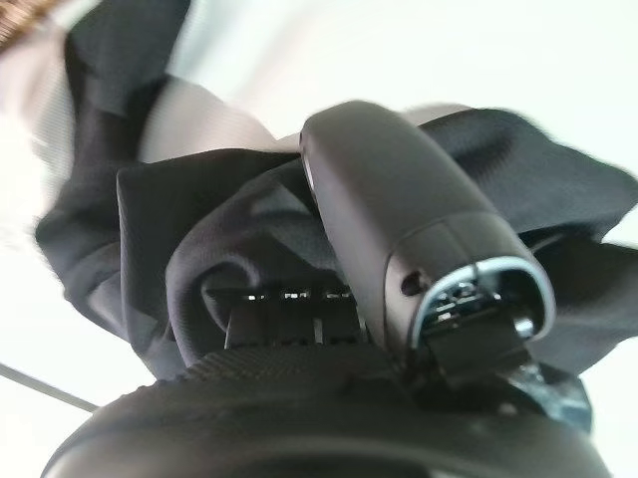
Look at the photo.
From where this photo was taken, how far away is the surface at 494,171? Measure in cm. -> 14.7 centimetres
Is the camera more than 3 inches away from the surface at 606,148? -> Yes
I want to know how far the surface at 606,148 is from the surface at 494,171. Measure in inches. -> 3.4 inches
